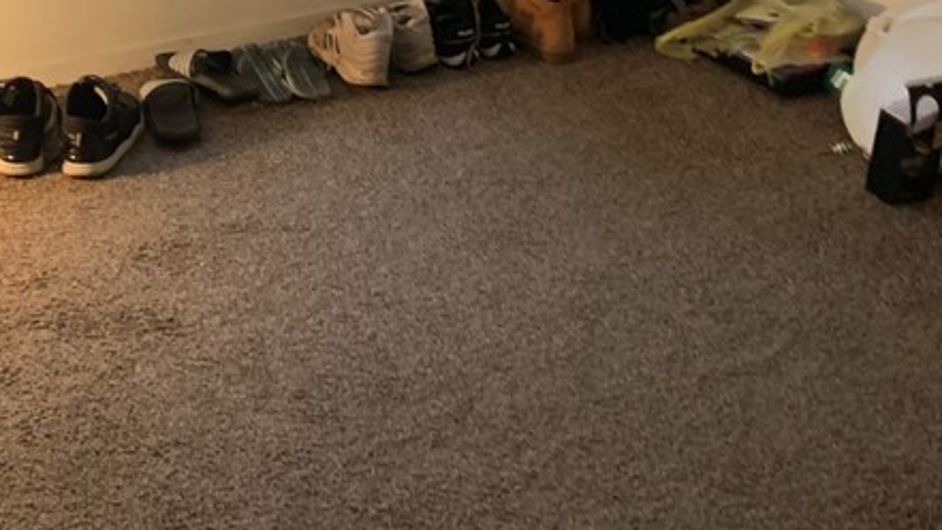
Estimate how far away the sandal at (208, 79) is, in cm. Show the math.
Opposite edges: (154, 60), (258, 99)
Physical size across the view ≈ 23.4 cm
Size in the image = √((258 − 154)² + (99 − 60)²) = 111 px
Focal length ≈ 1640 px
Depth = focal length × physical size ÷ size in the image = 1640 × 23.4 ÷ 111 = 345.7 cm
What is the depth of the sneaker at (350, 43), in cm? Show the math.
Opposite edges: (307, 41), (393, 41)
Physical size across the view ≈ 18.4 cm
Size in the image = 393 − 307 = 86 px
Depth = focal length × physical size ÷ size in the image = 1640 × 18.4 ÷ 86 = 350.9 cm
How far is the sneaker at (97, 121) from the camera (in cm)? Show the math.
Opposite edges: (94, 75), (94, 179)
Physical size across the view ≈ 20.1 cm
Size in the image = 179 − 75 = 104 px
Depth = focal length × physical size ÷ size in the image = 1640 × 20.1 ÷ 104 = 317.0 cm
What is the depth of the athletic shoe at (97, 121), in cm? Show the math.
Opposite edges: (96, 75), (96, 179)
Physical size across the view ≈ 19.9 cm
Size in the image = 179 − 75 = 104 px
Depth = focal length × physical size ÷ size in the image = 1640 × 19.9 ÷ 104 = 313.8 cm
